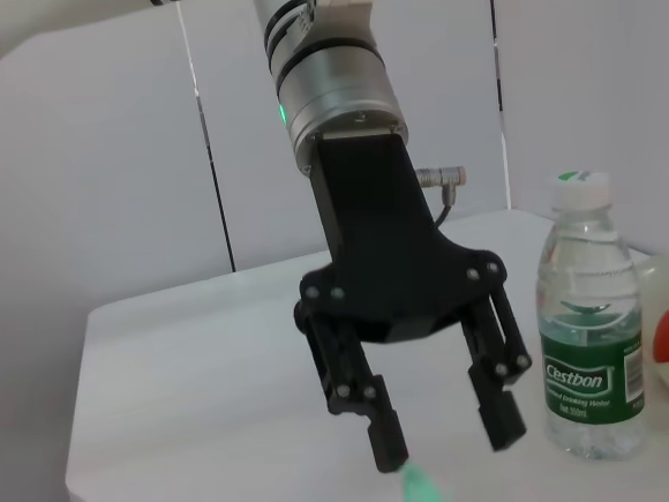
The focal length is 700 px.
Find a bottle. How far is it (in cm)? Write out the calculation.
Pixel: (591, 352)
Endpoints: (585, 170), (593, 458)
Span in the image = sqrt((593 - 585)^2 + (458 - 170)^2) = 288 px
Real span: about 17.8 cm
Depth = focal length * real span / span in the image = 700 * 17.8 / 288 = 43.3 cm
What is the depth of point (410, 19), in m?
0.91
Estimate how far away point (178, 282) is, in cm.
93.5
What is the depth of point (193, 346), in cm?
71.6
